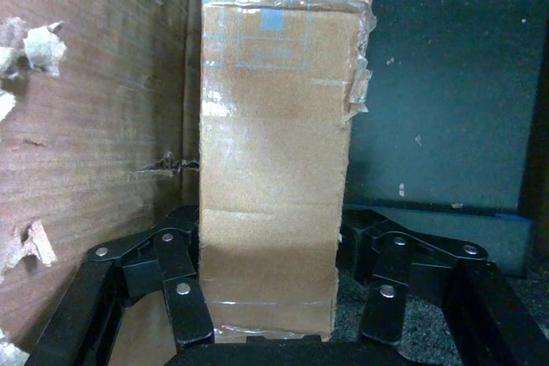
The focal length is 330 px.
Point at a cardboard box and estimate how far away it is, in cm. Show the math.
Pixel: (270, 153)
Opposite edges: (201, 165), (345, 169)
Size in pixels = sqrt((345 - 201)^2 + (169 - 165)^2) = 144 px
Physical size: about 5.4 cm
Depth = focal length * physical size / size in pixels = 330 * 5.4 / 144 = 12.4 cm
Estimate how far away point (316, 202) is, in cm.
12.5
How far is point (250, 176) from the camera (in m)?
0.12
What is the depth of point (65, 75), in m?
0.10
